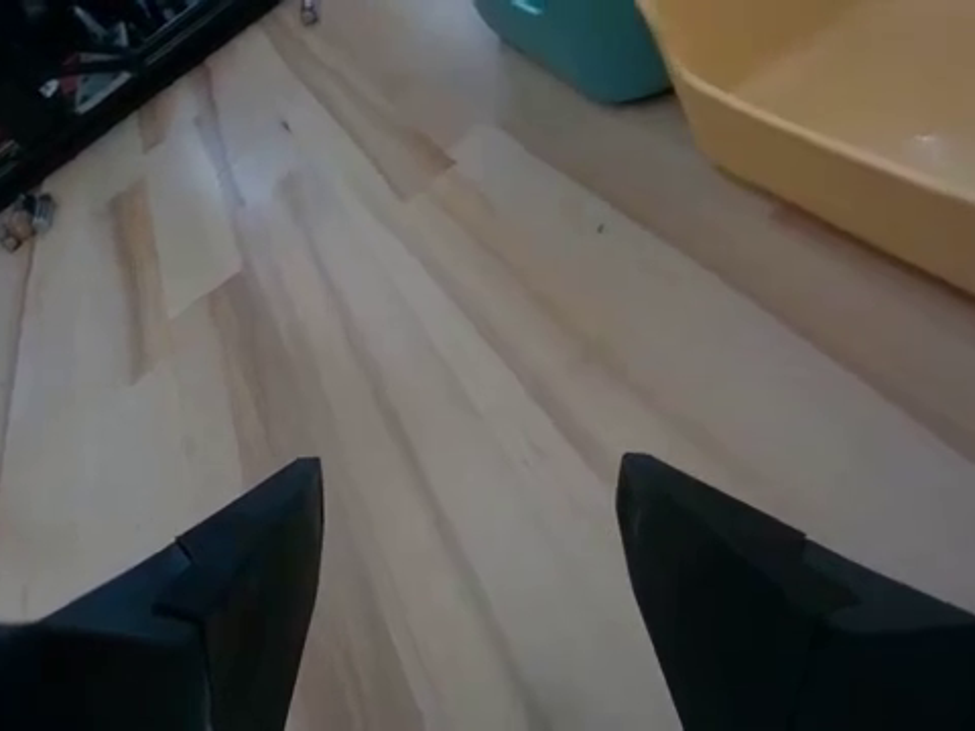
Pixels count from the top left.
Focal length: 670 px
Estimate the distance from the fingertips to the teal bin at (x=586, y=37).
16.5 centimetres

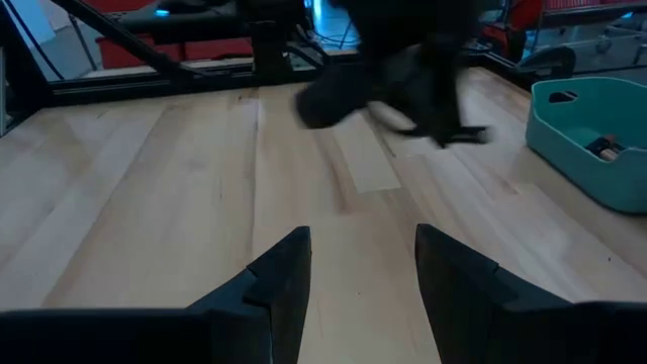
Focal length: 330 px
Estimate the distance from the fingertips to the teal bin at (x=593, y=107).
37.5 centimetres

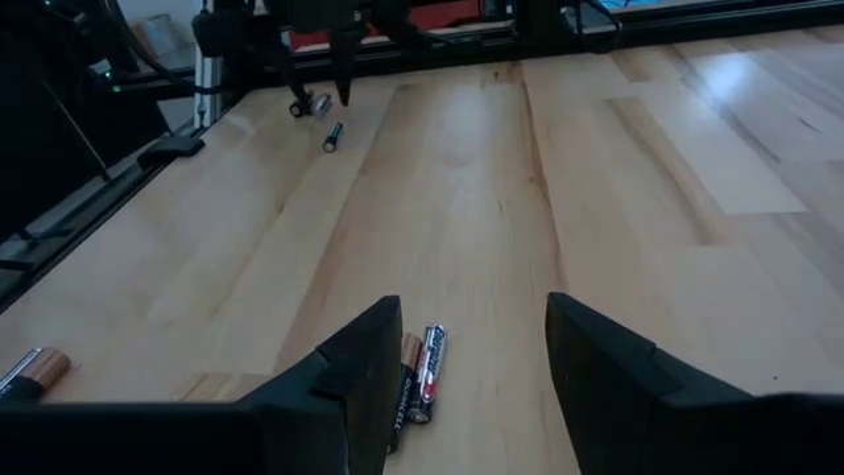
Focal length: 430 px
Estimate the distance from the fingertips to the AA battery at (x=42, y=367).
22.3 centimetres

